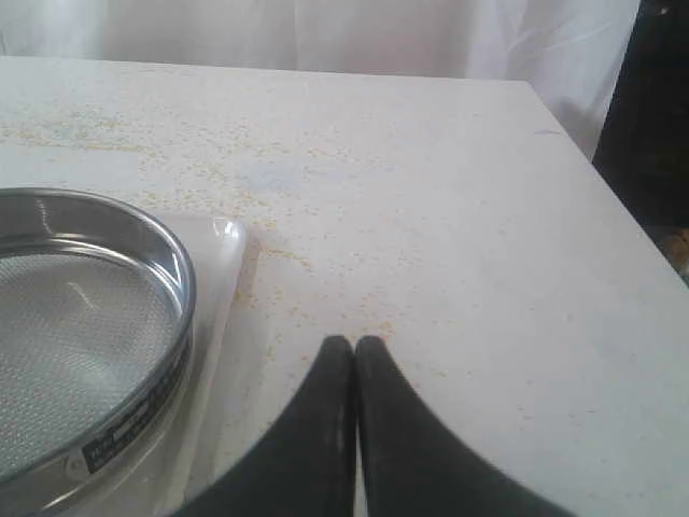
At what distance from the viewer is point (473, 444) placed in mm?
276

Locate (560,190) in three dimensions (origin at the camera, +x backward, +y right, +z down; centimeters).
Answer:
(-48.0, 19.5, -4.2)

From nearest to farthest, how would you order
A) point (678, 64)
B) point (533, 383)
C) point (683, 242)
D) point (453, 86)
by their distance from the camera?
point (533, 383) < point (453, 86) < point (683, 242) < point (678, 64)

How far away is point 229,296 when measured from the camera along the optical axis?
0.348 meters

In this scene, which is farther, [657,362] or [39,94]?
[39,94]

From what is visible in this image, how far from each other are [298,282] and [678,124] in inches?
85.31

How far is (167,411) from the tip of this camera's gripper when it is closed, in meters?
0.182

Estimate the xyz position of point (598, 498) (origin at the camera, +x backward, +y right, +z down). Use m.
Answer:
(-0.256, 0.122, 0.125)

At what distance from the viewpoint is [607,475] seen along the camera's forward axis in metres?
0.266

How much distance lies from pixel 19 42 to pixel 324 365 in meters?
0.831

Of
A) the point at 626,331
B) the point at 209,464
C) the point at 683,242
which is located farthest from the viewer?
the point at 683,242

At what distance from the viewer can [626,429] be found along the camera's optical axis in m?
0.287

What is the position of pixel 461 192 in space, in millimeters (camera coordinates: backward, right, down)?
(-472, 105, -39)

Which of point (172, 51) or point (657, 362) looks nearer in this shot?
point (657, 362)

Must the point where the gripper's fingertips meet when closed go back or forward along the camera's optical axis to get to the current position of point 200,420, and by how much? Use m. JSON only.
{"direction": "forward", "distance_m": 0.154}

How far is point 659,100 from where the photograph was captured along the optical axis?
2.128 metres

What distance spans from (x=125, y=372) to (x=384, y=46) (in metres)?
0.568

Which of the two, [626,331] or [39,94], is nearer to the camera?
[626,331]

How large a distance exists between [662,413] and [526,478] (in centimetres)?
9.5

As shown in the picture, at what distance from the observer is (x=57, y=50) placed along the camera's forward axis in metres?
0.739

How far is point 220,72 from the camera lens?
0.679m

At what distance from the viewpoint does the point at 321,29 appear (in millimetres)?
706

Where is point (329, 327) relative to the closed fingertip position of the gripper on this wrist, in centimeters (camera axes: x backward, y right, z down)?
(-21.6, -1.0, 2.4)

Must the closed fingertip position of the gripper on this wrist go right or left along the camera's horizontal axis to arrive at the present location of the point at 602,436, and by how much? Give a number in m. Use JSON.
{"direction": "right", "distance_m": 0.135}

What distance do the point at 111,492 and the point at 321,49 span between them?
0.607 metres

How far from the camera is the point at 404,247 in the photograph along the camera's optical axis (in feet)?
1.329

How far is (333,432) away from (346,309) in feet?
0.890
